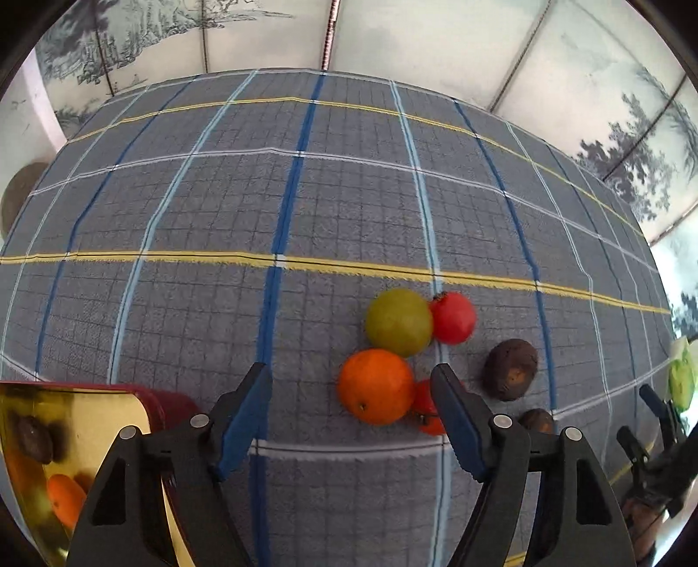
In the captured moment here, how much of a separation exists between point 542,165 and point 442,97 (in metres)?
0.190

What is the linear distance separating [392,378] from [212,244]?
139 mm

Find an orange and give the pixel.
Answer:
(66, 502)

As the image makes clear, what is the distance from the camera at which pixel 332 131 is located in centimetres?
22.6

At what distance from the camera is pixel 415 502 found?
0.384 ft

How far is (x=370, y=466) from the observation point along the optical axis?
0.124m

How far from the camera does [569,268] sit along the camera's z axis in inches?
8.42

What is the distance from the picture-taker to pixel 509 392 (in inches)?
5.29

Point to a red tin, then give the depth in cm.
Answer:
[168, 404], 9.2 cm

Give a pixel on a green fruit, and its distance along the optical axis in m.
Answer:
[399,322], 0.128 m

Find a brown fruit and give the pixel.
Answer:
[35, 438]

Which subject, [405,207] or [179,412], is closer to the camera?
[179,412]

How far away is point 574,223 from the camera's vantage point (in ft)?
0.836

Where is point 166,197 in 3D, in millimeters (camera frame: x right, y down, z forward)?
(-147, -78, 168)

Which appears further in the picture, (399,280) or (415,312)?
(399,280)

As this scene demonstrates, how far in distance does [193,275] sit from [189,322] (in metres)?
0.031

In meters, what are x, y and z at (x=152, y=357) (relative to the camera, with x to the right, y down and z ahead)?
(-0.117, 0.037, 0.125)

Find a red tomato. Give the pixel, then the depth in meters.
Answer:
(454, 317), 0.138 meters

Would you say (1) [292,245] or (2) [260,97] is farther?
(2) [260,97]

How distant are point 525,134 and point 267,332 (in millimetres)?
512

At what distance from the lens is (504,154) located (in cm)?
27.8

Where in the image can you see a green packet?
[683,375]

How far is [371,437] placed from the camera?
0.428ft
